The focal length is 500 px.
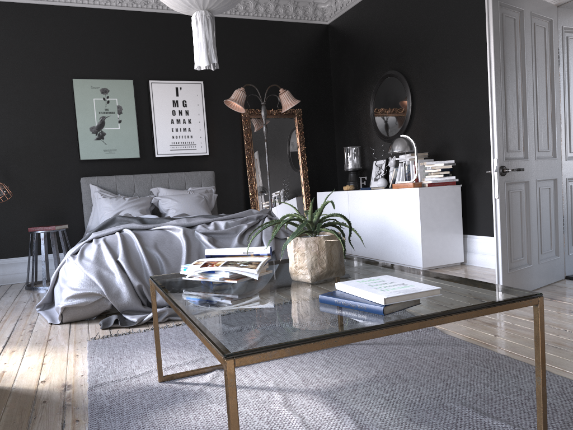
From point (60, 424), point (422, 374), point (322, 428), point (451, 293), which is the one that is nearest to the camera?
point (451, 293)

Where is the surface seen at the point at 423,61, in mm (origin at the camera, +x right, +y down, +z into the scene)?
(1623, -1933, 5884)

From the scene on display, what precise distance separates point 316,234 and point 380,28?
17.4ft

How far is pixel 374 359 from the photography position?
2.71m

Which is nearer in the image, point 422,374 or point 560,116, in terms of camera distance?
point 422,374

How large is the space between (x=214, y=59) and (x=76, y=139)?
12.6 ft

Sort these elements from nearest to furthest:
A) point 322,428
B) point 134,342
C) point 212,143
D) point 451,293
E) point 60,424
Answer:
point 451,293 < point 322,428 < point 60,424 < point 134,342 < point 212,143

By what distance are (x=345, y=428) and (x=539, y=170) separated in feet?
10.1

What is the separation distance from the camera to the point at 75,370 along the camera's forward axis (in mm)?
2885

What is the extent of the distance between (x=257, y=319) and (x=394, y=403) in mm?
950

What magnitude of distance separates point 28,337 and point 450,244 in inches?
161

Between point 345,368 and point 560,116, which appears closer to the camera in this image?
point 345,368

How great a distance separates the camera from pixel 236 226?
4660mm

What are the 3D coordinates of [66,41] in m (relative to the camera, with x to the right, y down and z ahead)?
(-2.86, -2.39, 6.46)

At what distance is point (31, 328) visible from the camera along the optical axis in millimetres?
3930

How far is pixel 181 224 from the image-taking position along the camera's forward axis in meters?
4.72

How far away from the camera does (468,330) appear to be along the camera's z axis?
123 inches

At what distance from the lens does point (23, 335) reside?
376cm

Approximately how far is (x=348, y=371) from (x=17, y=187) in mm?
5442

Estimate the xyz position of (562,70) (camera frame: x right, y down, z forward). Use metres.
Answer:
(2.41, -1.35, 4.33)

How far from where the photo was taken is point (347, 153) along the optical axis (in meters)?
7.15

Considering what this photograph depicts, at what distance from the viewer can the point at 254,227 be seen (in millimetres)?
4783
